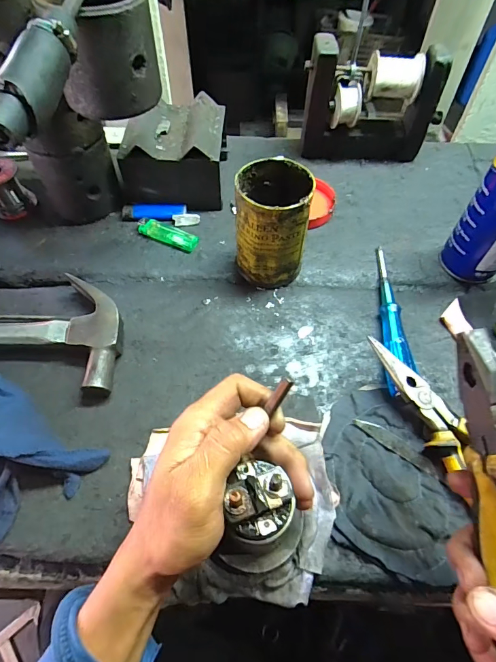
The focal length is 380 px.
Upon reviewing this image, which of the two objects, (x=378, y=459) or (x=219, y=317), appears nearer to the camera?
(x=378, y=459)

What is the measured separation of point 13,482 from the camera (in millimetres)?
315

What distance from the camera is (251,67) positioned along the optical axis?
243.0cm

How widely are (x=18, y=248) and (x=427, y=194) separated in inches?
21.24

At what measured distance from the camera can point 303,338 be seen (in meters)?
0.405

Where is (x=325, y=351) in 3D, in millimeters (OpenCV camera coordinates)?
(80, 21, 398)

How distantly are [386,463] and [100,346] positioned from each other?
282mm

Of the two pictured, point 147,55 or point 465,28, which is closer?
point 147,55

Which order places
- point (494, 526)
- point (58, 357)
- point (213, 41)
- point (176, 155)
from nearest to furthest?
point (494, 526) → point (58, 357) → point (176, 155) → point (213, 41)

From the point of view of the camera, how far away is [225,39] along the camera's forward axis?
2316 mm

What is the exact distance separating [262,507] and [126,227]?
0.390 meters

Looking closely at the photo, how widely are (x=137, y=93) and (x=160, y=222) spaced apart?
0.527 feet

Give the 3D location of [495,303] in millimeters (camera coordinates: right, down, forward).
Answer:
(268, -30, 417)

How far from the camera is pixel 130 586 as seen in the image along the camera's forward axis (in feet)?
0.741

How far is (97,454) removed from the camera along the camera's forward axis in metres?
0.332

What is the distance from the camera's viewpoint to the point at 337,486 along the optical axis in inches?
12.45

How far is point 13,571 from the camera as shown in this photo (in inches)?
12.50

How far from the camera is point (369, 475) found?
323 millimetres

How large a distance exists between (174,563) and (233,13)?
278.8 cm

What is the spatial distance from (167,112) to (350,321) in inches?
13.98

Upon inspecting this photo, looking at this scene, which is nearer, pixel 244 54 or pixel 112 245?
pixel 112 245

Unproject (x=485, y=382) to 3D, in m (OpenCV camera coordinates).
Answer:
(0.128, 0.028, 0.208)

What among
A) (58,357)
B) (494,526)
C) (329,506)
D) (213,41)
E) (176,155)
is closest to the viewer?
(494,526)
